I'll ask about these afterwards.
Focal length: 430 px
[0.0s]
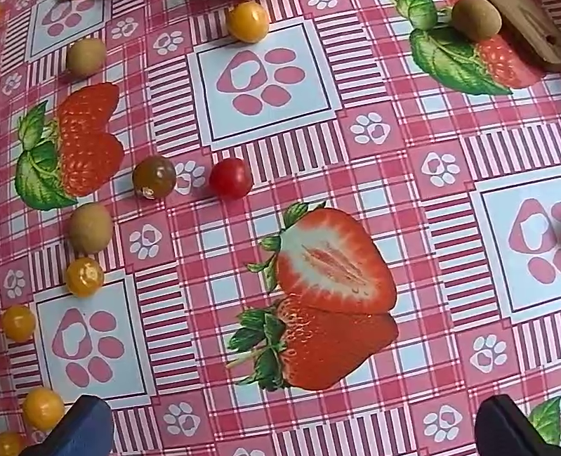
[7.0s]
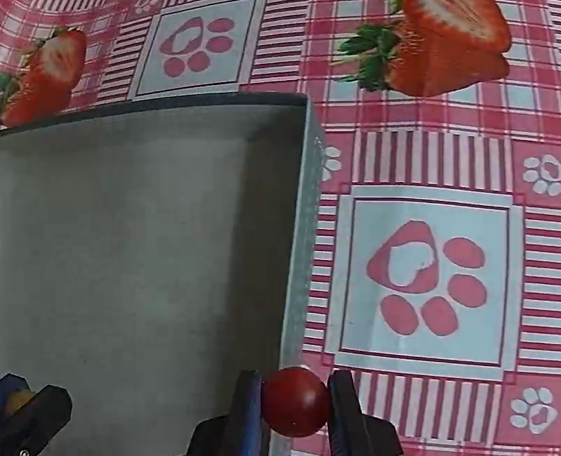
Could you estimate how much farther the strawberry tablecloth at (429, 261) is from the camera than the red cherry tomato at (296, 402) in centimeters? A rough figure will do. Roughly 5 cm.
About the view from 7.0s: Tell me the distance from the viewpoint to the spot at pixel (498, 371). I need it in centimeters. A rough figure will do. Roughly 14 cm.
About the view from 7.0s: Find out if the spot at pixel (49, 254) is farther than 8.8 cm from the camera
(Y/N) Y.
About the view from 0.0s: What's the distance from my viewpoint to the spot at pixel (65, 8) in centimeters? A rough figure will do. Roughly 27 cm.
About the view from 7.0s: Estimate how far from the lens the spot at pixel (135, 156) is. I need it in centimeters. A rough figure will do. Roughly 21 cm.
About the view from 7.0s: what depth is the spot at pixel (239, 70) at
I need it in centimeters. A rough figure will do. Roughly 21 cm.
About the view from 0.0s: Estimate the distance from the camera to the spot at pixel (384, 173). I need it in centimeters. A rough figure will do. Roughly 21 cm.
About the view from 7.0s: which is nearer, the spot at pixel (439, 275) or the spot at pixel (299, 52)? The spot at pixel (439, 275).
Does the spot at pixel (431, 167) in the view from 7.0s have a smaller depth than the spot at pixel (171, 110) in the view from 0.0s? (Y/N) Y.
